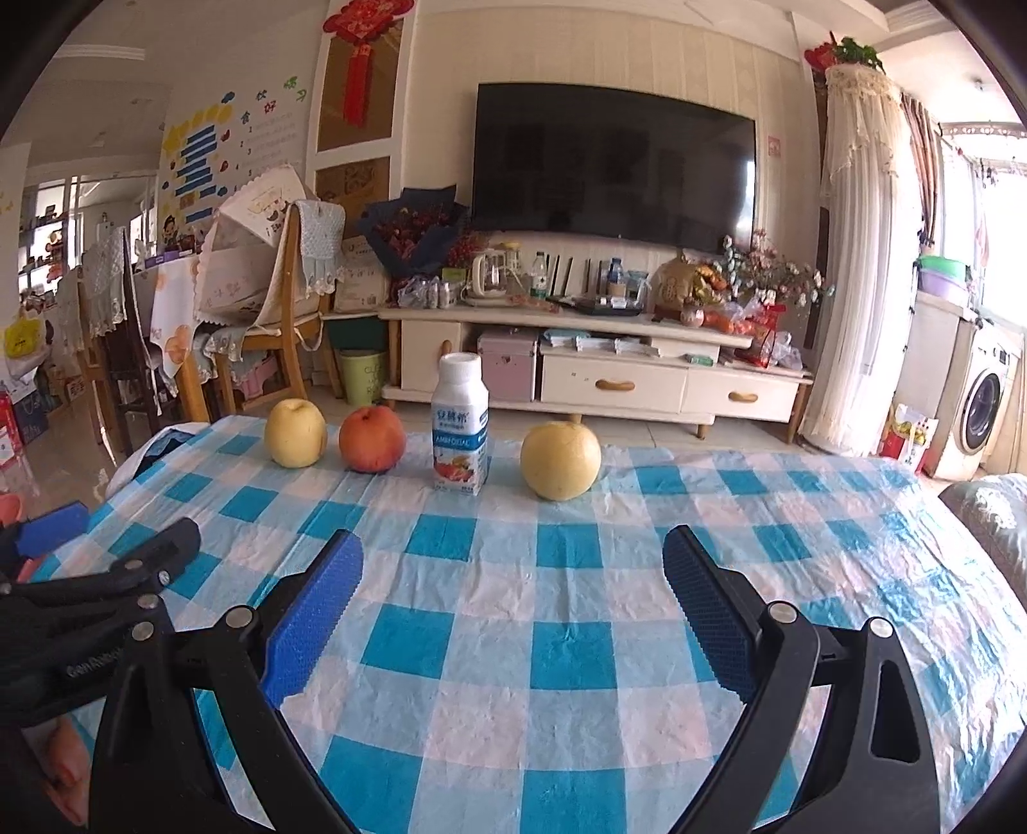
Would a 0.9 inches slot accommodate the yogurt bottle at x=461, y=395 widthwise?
no
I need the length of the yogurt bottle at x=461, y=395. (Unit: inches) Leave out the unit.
5.3
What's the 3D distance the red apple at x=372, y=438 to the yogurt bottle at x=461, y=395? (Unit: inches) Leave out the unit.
4.6
